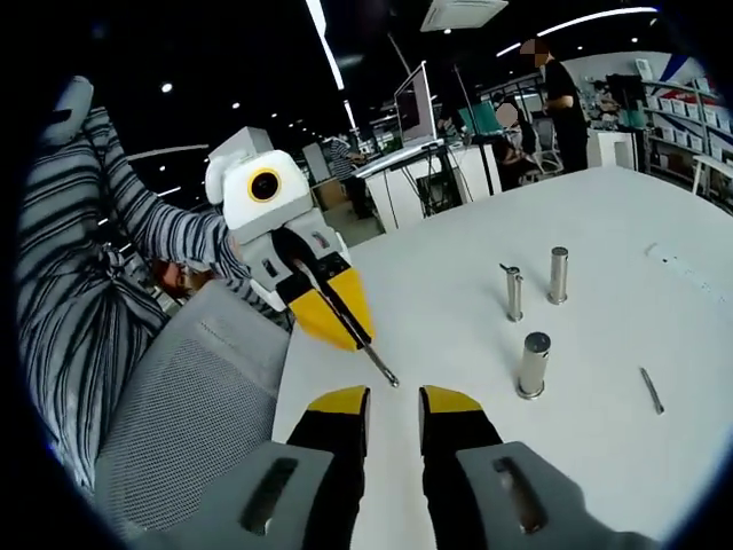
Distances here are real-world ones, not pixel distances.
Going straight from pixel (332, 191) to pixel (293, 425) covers 5.074 meters.
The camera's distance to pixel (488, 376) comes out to 0.196 meters.
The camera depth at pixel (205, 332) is 0.254 meters.
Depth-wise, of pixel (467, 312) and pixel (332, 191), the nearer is pixel (467, 312).
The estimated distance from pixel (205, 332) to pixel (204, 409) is 0.107 meters.
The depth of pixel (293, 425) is 0.215 meters.
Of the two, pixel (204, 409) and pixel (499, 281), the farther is pixel (499, 281).
